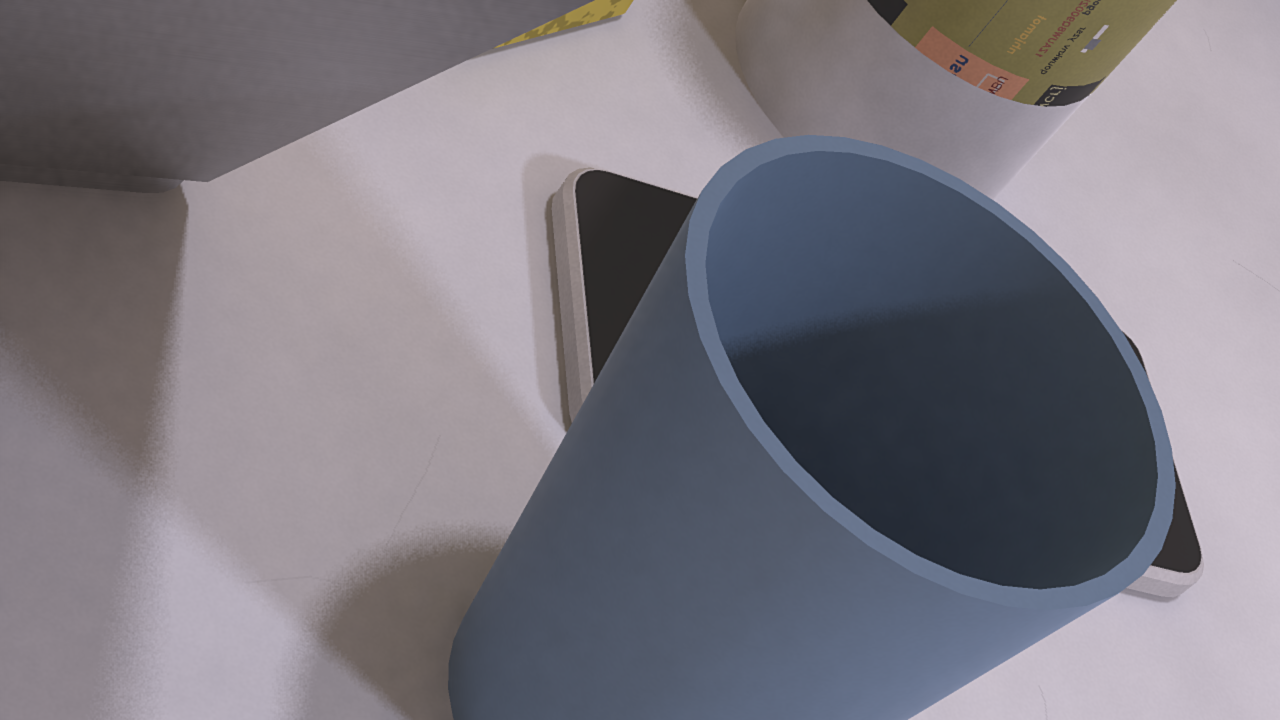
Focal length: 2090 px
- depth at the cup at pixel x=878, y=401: 33 cm
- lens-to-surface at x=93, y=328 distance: 35 cm
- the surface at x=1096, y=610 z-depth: 43 cm
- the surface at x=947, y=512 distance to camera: 33 cm
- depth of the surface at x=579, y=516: 29 cm
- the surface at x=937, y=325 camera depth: 32 cm
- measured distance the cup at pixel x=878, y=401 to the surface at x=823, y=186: 4 cm
